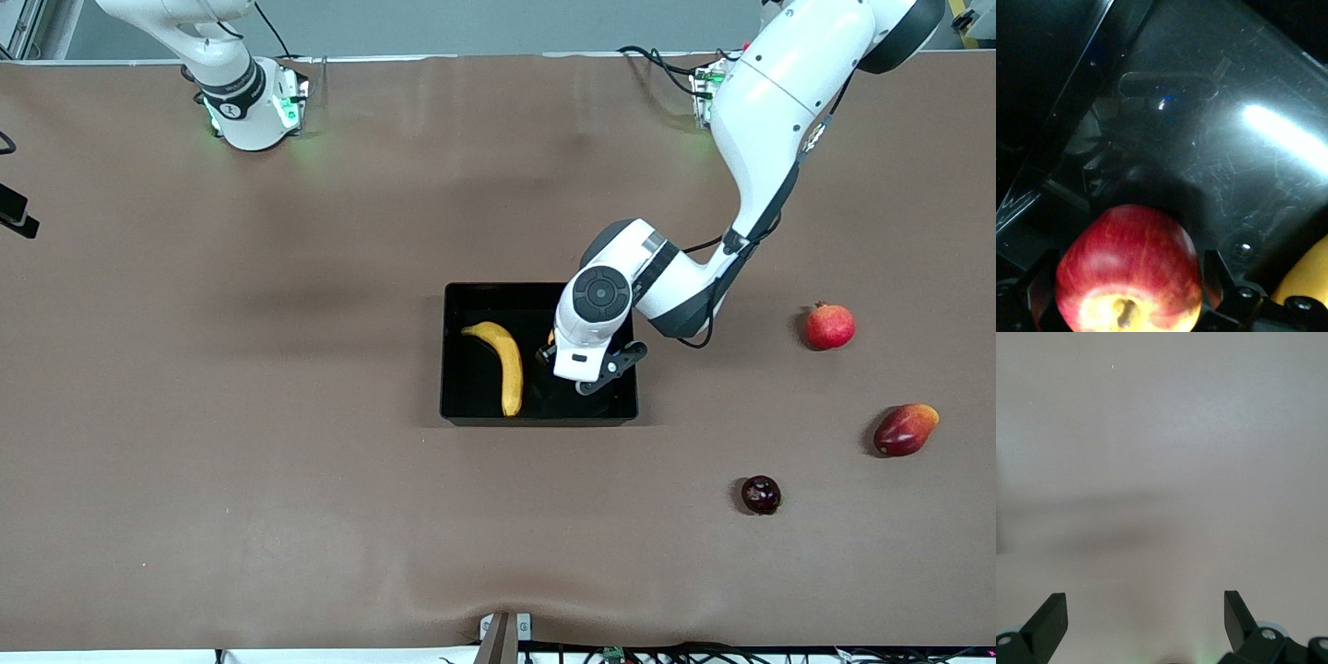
What's the spacing between the jaw tips and the apple at column 1129, row 266? 2.1 inches.
